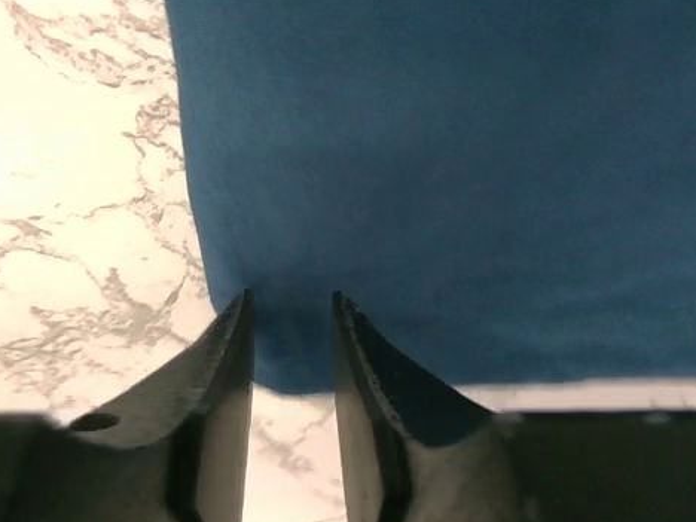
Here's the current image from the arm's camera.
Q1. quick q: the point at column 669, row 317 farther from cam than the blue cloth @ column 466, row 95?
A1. yes

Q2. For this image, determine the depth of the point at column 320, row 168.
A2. approx. 13.4 cm

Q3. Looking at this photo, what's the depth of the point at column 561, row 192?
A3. approx. 13.8 cm

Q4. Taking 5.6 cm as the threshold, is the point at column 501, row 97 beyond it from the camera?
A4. yes

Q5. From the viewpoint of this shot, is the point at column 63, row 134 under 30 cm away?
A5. yes

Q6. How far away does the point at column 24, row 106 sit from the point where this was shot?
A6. approx. 13.2 cm

